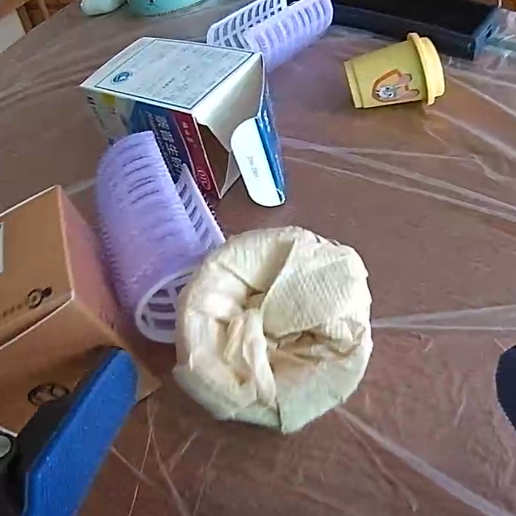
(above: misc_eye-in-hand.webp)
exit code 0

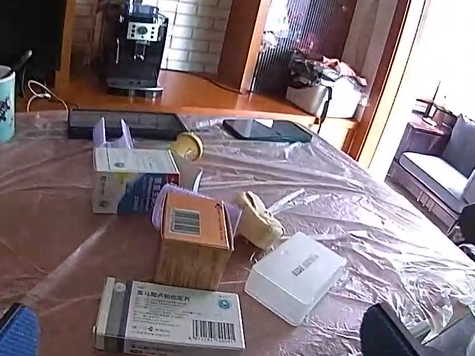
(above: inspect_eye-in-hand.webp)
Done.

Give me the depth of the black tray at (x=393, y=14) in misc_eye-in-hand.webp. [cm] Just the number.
25.1
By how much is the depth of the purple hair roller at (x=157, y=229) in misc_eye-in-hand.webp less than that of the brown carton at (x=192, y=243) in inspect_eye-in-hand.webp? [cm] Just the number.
12.8
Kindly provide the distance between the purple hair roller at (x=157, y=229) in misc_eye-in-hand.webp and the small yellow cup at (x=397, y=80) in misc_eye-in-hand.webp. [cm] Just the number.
12.9
